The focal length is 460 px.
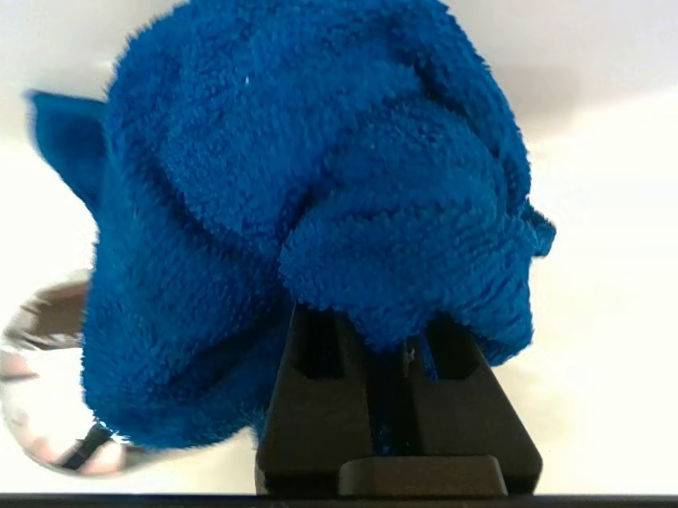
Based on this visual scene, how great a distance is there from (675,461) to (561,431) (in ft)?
0.122

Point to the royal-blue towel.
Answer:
(309,197)

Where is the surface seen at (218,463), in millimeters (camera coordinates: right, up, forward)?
(-48, -84, 180)

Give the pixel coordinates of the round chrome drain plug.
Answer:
[42, 394]

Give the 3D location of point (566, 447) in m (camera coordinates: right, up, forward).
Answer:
(0.081, -0.070, 0.165)

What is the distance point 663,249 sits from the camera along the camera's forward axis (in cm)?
16.1

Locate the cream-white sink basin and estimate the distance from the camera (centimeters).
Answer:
[648,282], 16.2 centimeters

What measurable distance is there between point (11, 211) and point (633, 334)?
255 millimetres

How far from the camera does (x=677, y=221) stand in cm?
15.9

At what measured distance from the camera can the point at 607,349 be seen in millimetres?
165

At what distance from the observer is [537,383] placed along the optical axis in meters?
0.167

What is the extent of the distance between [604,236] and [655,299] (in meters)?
0.028

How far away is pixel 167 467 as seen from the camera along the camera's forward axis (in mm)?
177

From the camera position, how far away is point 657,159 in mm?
159

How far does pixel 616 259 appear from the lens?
0.164 m

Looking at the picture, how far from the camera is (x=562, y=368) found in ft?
0.548

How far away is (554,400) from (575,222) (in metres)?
0.065
